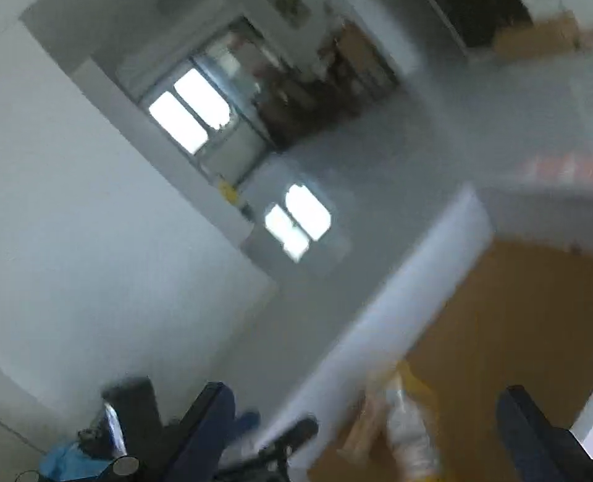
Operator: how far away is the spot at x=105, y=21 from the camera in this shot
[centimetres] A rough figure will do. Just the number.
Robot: 350
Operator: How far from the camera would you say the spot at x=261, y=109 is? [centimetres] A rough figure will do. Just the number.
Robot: 488
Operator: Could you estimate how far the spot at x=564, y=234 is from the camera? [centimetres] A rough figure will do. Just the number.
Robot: 34
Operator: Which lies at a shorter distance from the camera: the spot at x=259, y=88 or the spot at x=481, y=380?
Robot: spot at x=481, y=380
